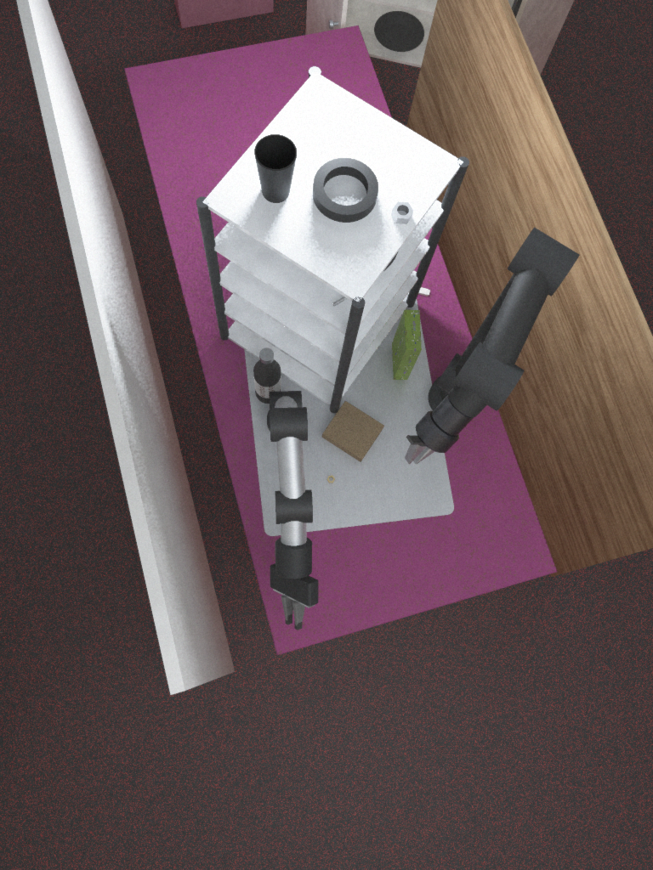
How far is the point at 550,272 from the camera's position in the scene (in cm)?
128.2

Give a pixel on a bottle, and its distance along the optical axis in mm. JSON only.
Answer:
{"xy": [266, 375], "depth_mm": 1628}

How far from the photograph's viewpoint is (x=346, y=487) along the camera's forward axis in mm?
1736

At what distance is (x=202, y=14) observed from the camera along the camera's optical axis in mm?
2840

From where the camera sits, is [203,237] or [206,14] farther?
[206,14]

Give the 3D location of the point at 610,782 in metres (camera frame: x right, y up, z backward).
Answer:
(0.835, -1.019, -2.221)

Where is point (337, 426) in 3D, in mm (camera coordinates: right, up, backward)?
(26, 19, -1745)

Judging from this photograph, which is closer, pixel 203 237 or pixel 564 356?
pixel 203 237

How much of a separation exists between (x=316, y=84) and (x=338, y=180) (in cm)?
20.2

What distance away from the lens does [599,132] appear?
9.402 ft

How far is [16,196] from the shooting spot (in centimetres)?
263.6

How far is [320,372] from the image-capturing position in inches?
65.02

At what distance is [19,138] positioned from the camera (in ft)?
8.866

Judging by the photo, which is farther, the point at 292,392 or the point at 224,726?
the point at 224,726

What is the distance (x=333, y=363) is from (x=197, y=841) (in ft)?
4.655

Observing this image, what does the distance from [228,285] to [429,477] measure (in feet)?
2.080

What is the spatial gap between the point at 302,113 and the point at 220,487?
131.6 centimetres

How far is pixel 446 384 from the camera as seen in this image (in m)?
1.661
